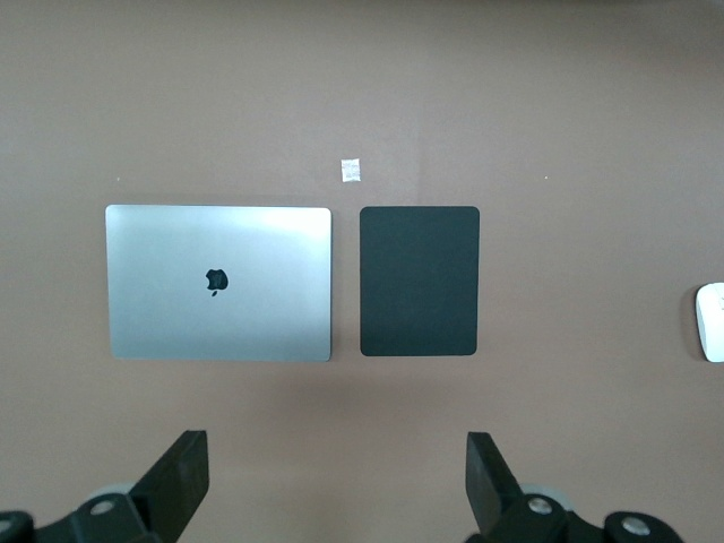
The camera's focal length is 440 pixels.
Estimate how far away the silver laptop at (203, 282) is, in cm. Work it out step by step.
Real size ~ 30.3 cm
Opposite edges: (109, 281), (330, 284)
Size in the image = sqrt((330 - 109)**2 + (284 - 281)**2) = 221 px
Depth = focal length * real size / size in the image = 440 * 30.3 / 221 = 60.3 cm
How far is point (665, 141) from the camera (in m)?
0.589
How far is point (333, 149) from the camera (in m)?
0.586
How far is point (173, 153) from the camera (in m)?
0.585
